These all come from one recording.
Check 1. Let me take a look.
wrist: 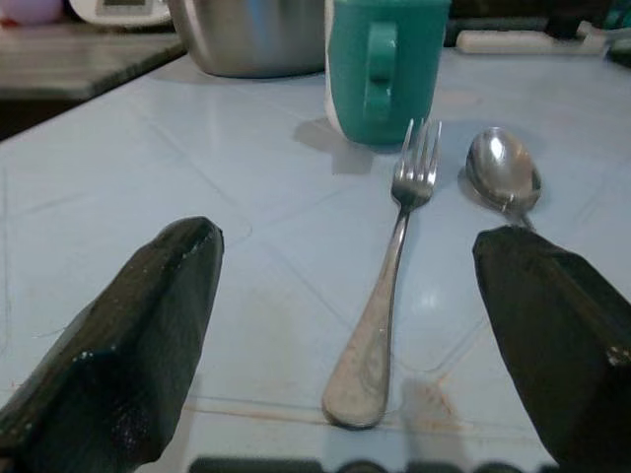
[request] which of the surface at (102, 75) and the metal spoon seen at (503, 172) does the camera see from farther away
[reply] The surface at (102, 75).
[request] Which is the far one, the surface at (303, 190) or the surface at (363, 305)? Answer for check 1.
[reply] The surface at (303, 190).
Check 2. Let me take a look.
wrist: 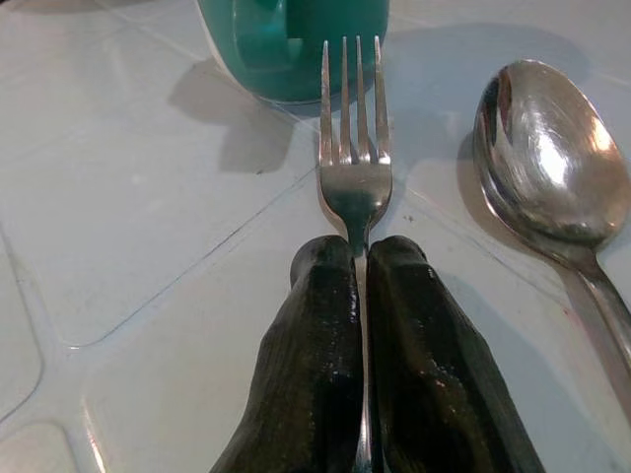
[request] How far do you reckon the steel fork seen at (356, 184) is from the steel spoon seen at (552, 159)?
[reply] 5.7 centimetres.
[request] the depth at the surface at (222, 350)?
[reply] 9.8 centimetres.
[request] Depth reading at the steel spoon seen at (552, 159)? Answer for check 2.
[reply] 10.9 centimetres.
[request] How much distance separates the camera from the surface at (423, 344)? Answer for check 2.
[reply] 6.3 centimetres.
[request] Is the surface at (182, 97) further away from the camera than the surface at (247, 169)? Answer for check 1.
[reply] Yes.
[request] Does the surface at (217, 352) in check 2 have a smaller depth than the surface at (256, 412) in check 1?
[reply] Yes.
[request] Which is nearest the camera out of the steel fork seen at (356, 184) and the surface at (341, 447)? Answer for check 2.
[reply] The surface at (341, 447).
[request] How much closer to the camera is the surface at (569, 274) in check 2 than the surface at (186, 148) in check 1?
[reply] 19.8 centimetres.
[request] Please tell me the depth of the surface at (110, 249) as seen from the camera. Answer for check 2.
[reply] 12.5 centimetres.
